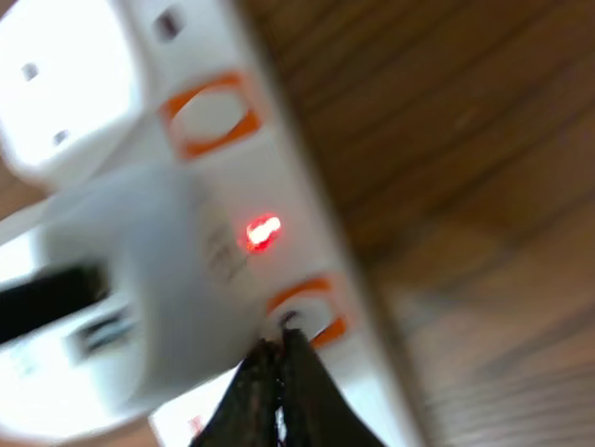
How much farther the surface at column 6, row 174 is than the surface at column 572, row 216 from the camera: 1.4 in.
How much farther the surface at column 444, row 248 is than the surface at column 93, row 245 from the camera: 1.8 in.
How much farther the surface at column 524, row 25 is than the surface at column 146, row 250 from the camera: 1.3 in.
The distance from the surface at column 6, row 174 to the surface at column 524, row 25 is 6.7 in.
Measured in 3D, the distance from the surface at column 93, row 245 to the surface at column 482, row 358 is 4.1 in.
